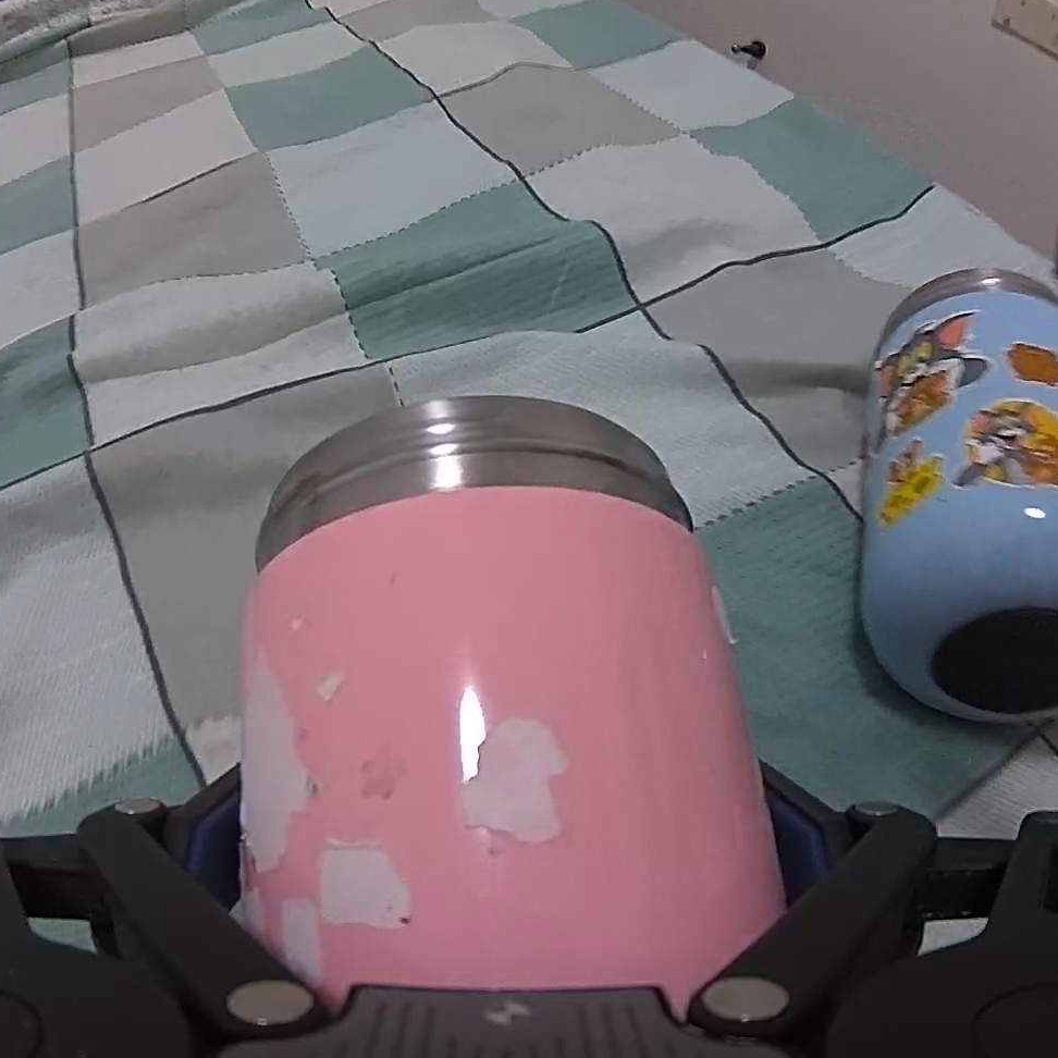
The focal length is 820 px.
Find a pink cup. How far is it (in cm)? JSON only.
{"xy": [483, 699], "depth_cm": 8.9}
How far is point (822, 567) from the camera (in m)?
0.22
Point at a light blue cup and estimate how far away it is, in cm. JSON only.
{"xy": [1006, 514], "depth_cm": 15.0}
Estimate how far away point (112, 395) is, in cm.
24.6
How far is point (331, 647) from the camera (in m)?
0.10
